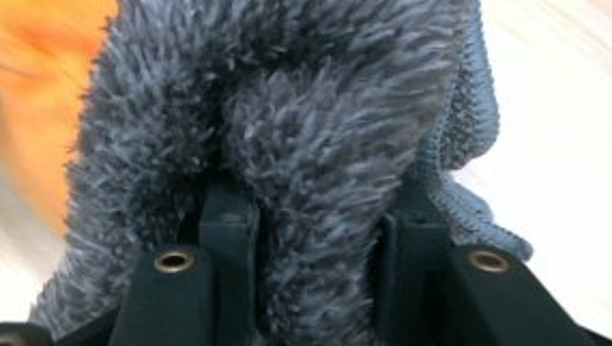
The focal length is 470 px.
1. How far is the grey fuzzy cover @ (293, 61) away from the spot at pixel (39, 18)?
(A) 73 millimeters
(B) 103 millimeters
A
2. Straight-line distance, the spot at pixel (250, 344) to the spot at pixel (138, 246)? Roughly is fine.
28 millimeters
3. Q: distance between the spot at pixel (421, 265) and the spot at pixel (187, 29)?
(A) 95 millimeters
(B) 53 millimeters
B
